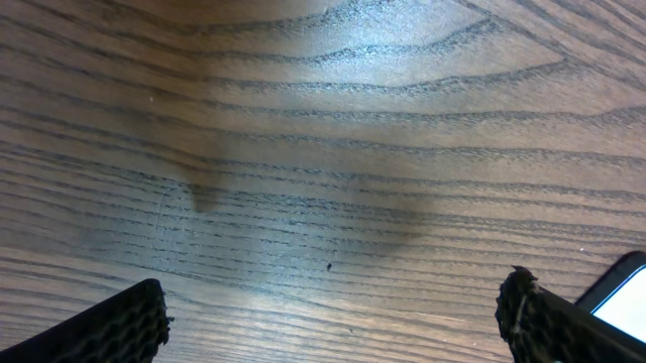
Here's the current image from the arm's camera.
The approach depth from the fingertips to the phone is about 4.7 centimeters.
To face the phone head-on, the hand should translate 14.2 centimeters right and 4.9 centimeters down.
